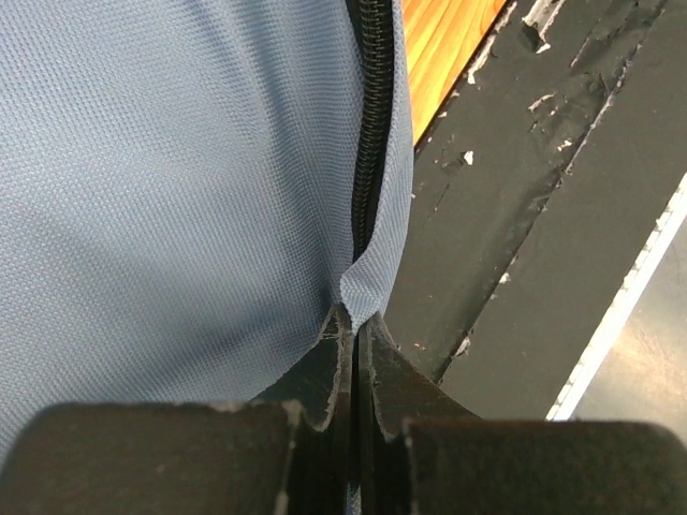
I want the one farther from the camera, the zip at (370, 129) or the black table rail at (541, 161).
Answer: the black table rail
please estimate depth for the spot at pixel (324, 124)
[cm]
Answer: approximately 17.4cm
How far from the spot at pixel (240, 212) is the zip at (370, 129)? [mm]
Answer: approximately 58mm
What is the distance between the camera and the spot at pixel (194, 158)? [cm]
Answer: approximately 17.3cm
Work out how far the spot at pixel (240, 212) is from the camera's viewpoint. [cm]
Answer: approximately 17.7cm
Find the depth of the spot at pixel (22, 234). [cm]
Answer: approximately 16.2cm
